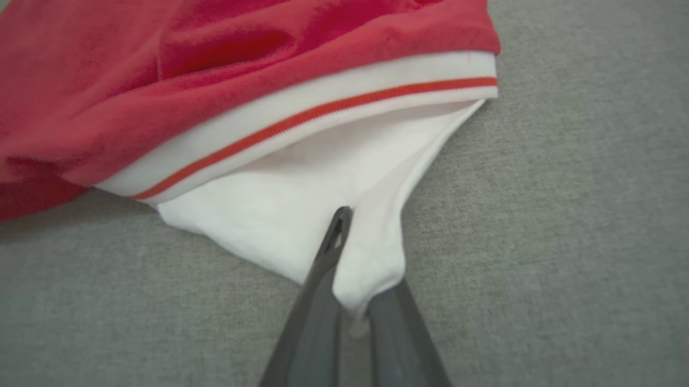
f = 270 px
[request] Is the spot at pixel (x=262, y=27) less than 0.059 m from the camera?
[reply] Nope
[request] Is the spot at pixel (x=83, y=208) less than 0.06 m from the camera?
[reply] Nope
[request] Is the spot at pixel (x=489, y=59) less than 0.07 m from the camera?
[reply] Nope
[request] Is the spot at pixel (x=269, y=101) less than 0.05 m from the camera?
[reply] Nope
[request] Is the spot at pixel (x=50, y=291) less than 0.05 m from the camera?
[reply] Nope
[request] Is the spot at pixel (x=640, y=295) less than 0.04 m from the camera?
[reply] Nope
